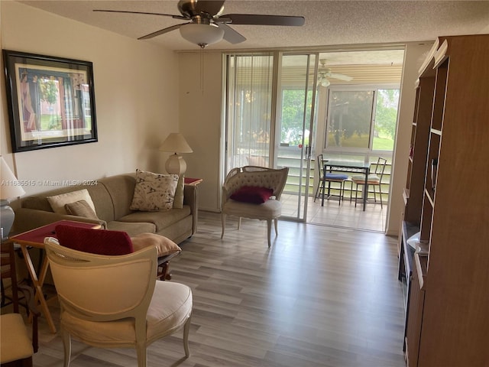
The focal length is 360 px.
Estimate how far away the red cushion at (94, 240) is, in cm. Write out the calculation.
Endpoints: (56, 236), (132, 245)
Real span: about 38.1 cm
Span in pixels = sqrt((132 - 56)^2 + (245 - 236)^2) = 77 px
Depth = focal length * real span / span in pixels = 360 * 38.1 / 77 = 178.1 cm
